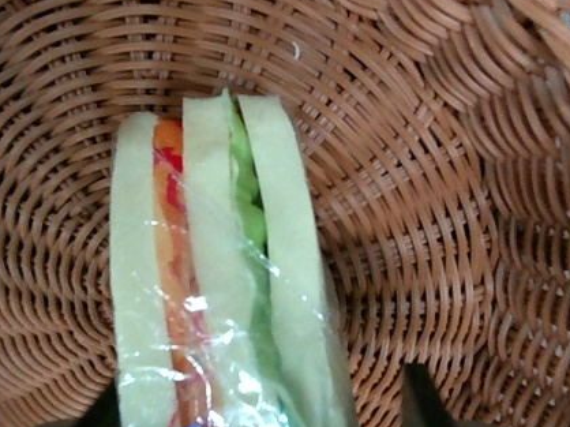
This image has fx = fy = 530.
Q: In the picture from the camera on the wrist, what's the up/down difference between the sandwich located at (220,328) and the gripper's direction line?
A: 0.033 metres up
Q: wrist view, fingers at the reddish-brown wicker basket located at (491,149), up or down?
A: Up
Q: Test item: indicate whether the reddish-brown wicker basket located at (491,149) is located left or right of the gripper.
A: Right
